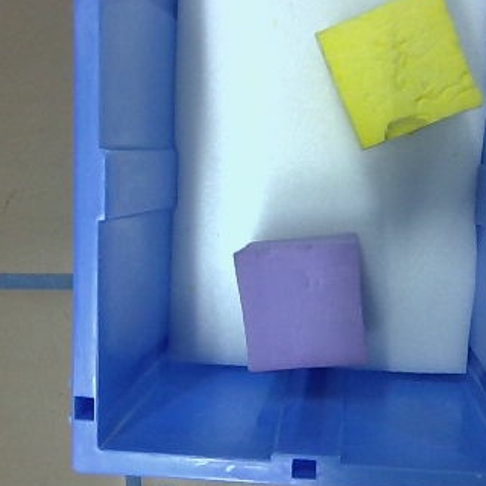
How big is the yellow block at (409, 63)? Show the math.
Actual size ≈ 6.1 cm
Edge pixels: (337, 93), (459, 43)
Size in the image = sqrt((459 - 337)^2 + (93 - 43)^2) = 132 px
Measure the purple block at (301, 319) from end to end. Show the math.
Actual size ≈ 6.3 cm
Edge pixels: (296, 239), (305, 366)
Size in the image = sqrt((305 - 296)^2 + (366 - 239)^2) = 127 px
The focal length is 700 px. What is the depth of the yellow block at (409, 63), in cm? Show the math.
Depth = focal length * actual size / size in the image = 700 * 6.1 / 132 = 32.3 cm
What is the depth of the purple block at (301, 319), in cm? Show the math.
Depth = focal length * actual size / size in the image = 700 * 6.3 / 127 = 34.7 cm
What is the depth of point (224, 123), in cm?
38.6
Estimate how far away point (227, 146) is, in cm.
38.7
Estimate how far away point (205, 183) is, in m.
0.39
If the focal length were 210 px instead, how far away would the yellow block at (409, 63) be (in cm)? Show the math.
Depth = focal length * actual size / size in the image = 210 * 6.1 / 132 = 9.7 cm
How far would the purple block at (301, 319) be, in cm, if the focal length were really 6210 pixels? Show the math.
Depth = focal length * actual size / size in the image = 6210 * 6.3 / 127 = 308.1 cm
